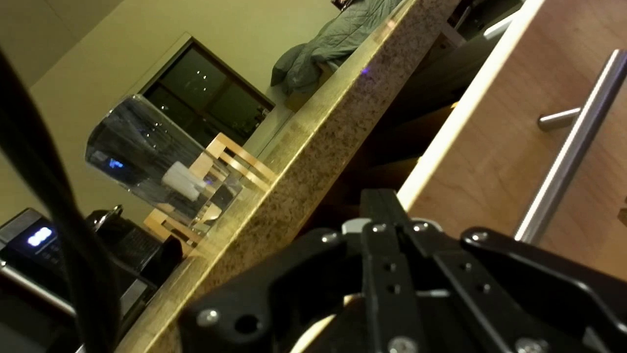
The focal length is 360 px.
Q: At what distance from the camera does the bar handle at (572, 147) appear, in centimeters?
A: 17.7 cm
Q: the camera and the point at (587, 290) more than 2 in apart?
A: yep
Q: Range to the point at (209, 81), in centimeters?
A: 467.3 cm
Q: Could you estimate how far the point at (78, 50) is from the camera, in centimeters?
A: 426.7 cm
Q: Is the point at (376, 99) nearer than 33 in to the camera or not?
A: yep
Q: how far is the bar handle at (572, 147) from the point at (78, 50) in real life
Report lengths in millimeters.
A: 5251 mm
